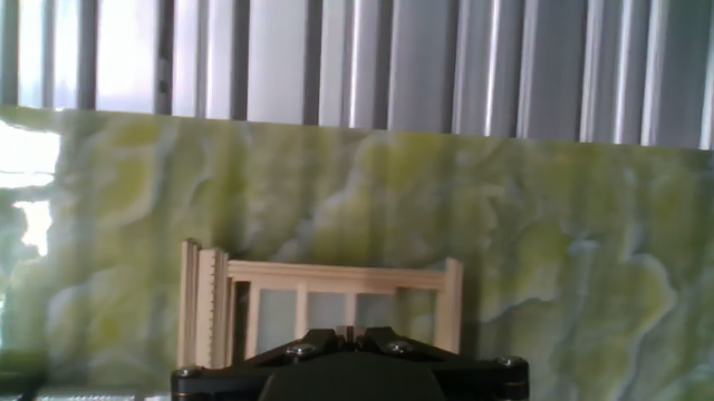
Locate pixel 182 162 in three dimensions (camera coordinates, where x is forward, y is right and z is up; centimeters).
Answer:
(27.6, -9.7, 1.9)

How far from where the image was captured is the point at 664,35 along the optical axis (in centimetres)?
31.1

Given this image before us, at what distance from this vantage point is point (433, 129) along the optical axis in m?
0.295

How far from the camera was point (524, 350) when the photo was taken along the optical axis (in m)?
0.308

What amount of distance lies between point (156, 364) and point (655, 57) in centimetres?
34.5

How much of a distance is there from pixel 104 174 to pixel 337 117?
5.10 inches

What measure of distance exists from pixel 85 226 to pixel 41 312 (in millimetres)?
52

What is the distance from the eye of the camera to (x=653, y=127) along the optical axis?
313 mm

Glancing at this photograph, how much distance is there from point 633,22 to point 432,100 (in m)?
0.134

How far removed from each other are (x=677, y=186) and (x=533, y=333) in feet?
0.423

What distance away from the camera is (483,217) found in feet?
0.986

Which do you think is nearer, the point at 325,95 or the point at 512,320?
the point at 325,95

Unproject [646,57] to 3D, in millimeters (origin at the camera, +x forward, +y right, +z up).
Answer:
(310, 175, 85)

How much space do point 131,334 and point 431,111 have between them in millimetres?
210

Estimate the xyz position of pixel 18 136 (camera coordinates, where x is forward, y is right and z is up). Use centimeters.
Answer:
(26.5, -17.9, 3.1)

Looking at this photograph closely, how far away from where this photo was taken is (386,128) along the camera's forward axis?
0.291 meters

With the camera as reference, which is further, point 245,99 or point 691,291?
point 691,291

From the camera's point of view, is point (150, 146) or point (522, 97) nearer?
point (150, 146)

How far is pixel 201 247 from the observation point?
27.8 centimetres

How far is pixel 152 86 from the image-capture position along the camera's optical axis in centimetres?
27.4

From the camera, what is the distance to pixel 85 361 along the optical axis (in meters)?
0.275

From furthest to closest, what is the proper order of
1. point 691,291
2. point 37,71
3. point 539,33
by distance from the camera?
point 691,291 → point 539,33 → point 37,71

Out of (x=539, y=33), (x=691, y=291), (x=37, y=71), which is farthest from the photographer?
(x=691, y=291)
